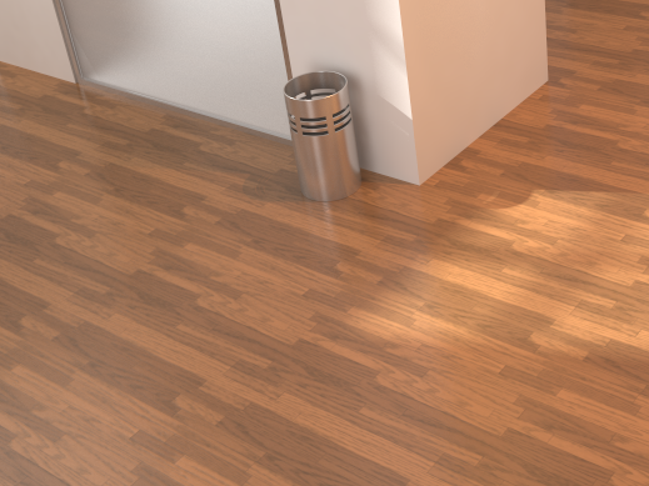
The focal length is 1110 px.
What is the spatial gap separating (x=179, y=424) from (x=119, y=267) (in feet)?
3.07

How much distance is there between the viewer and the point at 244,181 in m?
4.57

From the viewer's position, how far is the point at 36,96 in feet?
18.2

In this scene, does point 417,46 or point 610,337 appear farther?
point 417,46

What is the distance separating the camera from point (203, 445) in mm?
3331

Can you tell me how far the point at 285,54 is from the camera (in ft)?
14.7

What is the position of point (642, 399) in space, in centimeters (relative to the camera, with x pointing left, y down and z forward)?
(-92, 45, 322)

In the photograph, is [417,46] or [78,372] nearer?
[78,372]

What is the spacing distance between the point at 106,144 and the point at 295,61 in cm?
107

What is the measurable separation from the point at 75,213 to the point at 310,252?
109 cm

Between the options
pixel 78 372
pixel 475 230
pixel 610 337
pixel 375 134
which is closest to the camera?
pixel 610 337

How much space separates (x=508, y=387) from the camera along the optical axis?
11.0 feet

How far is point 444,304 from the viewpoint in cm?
371

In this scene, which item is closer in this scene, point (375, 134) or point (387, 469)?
point (387, 469)

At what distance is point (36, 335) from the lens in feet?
12.8

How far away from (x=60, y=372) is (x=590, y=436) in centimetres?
172

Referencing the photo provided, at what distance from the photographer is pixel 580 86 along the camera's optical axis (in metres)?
4.84

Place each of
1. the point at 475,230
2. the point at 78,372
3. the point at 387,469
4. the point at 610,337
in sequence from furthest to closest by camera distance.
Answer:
the point at 475,230 > the point at 78,372 > the point at 610,337 > the point at 387,469

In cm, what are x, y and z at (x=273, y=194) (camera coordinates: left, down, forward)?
(21, -20, 446)

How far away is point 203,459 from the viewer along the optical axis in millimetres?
3284

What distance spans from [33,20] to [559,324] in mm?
3310

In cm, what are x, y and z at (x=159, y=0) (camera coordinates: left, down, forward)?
(73, -107, 485)

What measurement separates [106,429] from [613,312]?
163 cm
